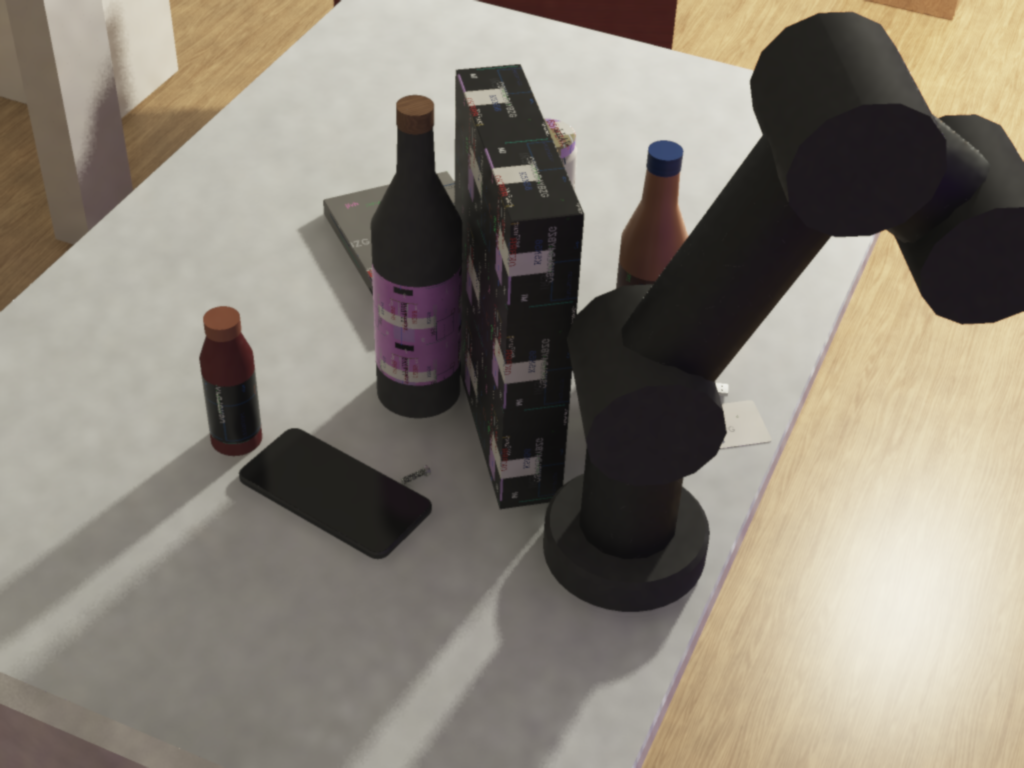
<question>The box at (515,281) is how far from the camera, in meters? Digits only.</question>
<answer>1.12</answer>
<question>The phone at (336,492) is how far from the camera, in meters? Digits only.</question>
<answer>1.29</answer>
<question>The spot at pixel (598,286) is how far from the camera, in meters? Digits only.</question>
<answer>1.51</answer>
